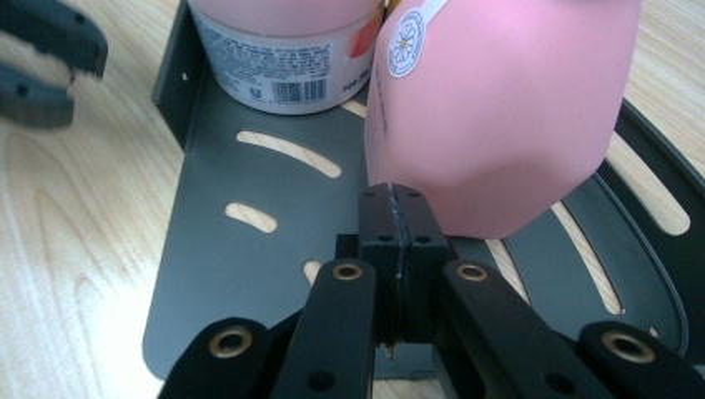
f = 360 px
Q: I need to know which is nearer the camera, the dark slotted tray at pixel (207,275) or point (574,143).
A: Point (574,143), I think.
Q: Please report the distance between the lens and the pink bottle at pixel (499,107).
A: It's roughly 3.6 inches from the lens.
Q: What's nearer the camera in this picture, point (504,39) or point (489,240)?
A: I'd say point (504,39).
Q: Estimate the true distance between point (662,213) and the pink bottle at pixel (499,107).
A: Best guess: 5.9 inches.
